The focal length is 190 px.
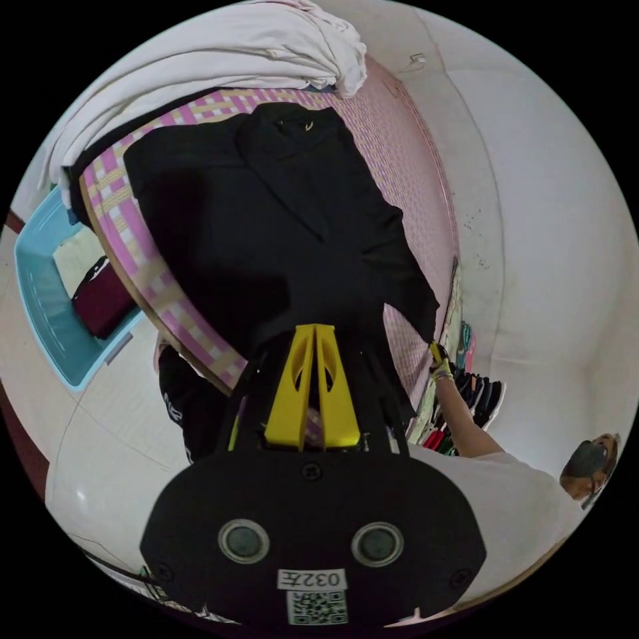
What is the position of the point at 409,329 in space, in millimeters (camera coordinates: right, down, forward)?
(342, 16, 678)

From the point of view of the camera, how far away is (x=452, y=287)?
1469mm

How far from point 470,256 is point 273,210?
229.4cm

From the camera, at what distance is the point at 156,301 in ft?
0.50

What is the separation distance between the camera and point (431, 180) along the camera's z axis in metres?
1.01

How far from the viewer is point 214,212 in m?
0.18

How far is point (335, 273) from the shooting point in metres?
0.34

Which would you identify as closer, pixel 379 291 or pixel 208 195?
pixel 208 195

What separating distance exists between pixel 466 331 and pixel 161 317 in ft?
9.44

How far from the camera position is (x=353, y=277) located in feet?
1.25

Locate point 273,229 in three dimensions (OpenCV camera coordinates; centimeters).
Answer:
(-6.7, -13.8, 24.5)

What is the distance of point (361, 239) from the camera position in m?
0.38

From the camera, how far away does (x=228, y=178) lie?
18.2 cm

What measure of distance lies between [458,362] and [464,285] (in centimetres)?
99.2

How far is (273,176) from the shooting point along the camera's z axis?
0.744ft

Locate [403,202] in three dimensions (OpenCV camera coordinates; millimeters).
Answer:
(319, -474, 589)

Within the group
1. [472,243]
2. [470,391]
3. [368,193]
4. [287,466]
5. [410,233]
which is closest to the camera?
[287,466]

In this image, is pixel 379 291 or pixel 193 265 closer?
pixel 193 265

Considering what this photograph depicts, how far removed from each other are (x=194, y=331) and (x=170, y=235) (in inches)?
4.44

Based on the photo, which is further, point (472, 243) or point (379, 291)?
point (472, 243)

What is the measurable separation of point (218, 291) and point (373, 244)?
0.35 m

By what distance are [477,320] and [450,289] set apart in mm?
1108

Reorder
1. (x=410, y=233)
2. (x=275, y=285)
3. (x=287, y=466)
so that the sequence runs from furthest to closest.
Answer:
1. (x=410, y=233)
2. (x=275, y=285)
3. (x=287, y=466)
